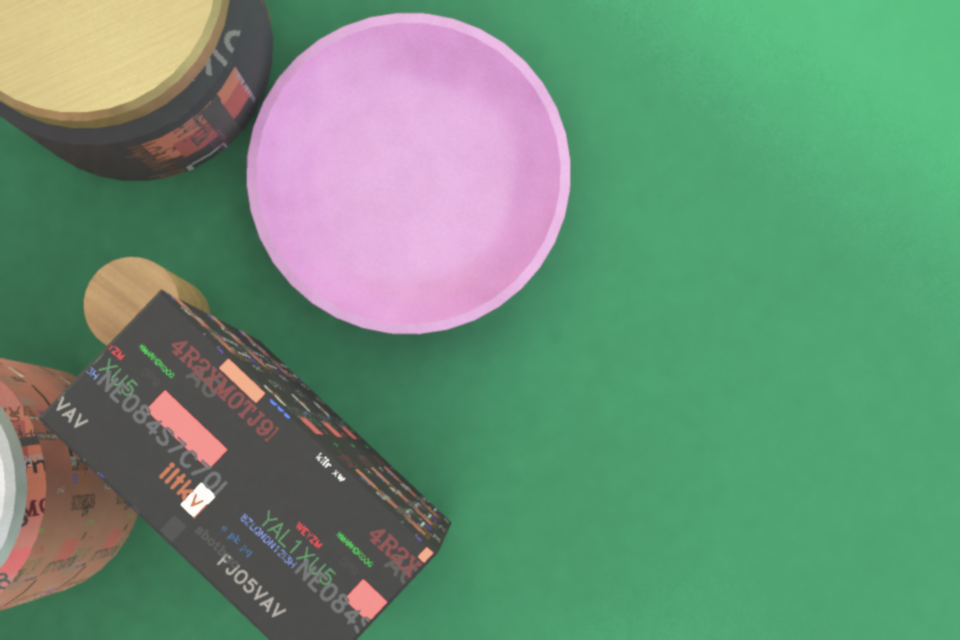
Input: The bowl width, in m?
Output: 0.099 m
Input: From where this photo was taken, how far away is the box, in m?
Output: 0.400 m
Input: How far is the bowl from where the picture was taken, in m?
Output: 0.583 m
